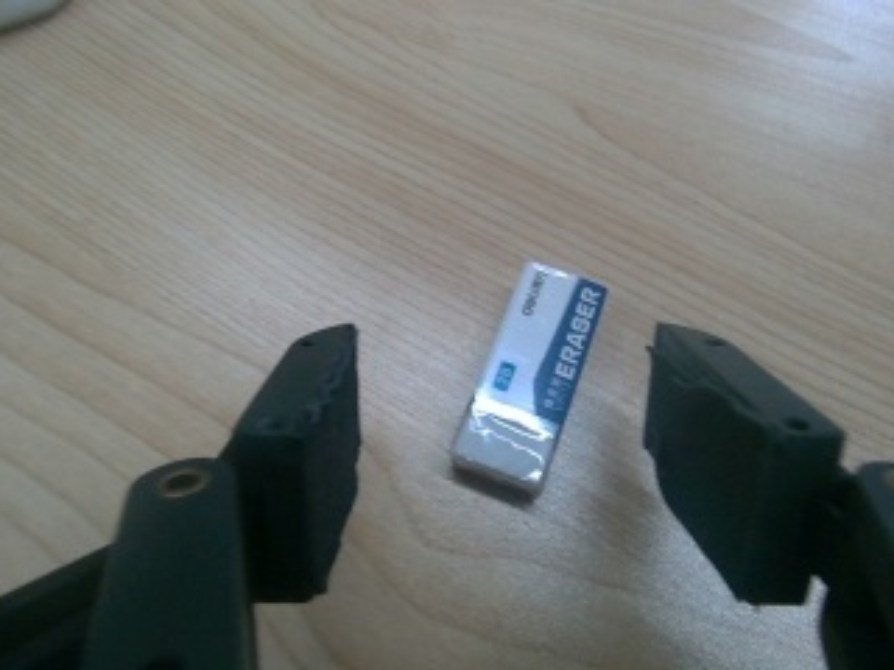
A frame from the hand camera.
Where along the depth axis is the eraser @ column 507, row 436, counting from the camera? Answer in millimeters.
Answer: 110 millimeters.
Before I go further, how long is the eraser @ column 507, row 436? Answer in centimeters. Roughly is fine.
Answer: 4 centimeters.
